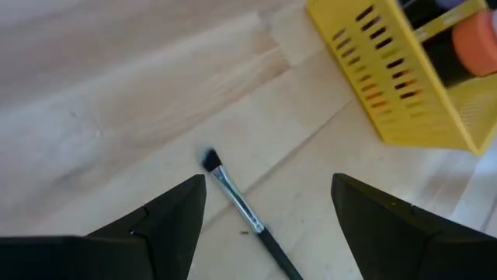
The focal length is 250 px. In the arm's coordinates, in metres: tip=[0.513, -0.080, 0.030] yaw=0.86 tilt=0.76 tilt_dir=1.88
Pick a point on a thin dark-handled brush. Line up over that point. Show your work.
Thin dark-handled brush: pixel (242, 209)
Going straight down, the gripper lands at: (238, 193)
Error right in the picture ≈ 0.002 m
Error up in the picture ≈ -0.009 m
Picture right, in the arm's axes = (cos(yaw), sin(yaw)) = (cos(0.86), sin(0.86)) = (0.652, 0.758)
Picture up, in the arm's axes = (-sin(yaw), cos(yaw)) = (-0.758, 0.652)
Move = error right × picture right + error up × picture up = 0.002 × (0.652, 0.758) + (-0.009) × (-0.758, 0.652) = (0.008, -0.004) m
Target = tip + move = (0.513, -0.080) + (0.008, -0.004) = (0.521, -0.084) m
Length of the move = √(0.008² + (-0.004)²) = 0.009 m
Lined up before the move (within 0.02 m)? 0.009 < 0.02, so yes
